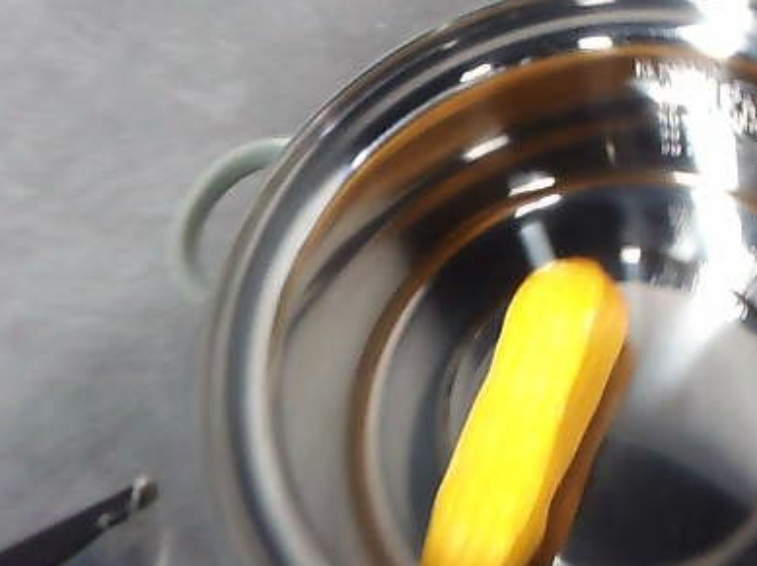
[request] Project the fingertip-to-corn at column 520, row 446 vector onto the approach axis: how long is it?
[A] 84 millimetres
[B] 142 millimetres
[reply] [B] 142 millimetres
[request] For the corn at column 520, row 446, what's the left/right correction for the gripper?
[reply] Right 16 millimetres
